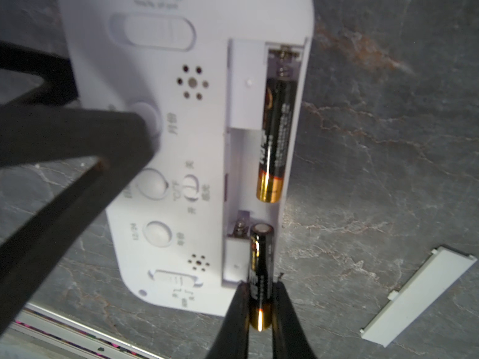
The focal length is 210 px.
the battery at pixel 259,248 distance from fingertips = 2.9 centimetres.
